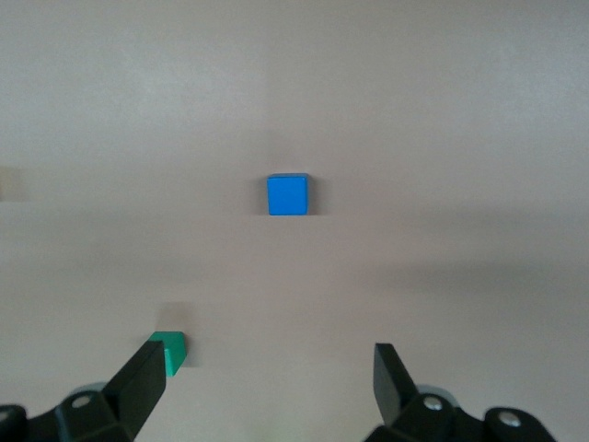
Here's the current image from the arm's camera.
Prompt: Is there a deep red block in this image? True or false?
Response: False

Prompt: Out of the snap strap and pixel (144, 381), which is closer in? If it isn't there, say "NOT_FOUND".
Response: NOT_FOUND

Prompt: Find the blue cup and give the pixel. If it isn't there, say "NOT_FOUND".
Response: NOT_FOUND

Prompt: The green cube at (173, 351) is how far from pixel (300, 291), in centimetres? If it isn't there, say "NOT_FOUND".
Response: Roughly 22.2 centimetres

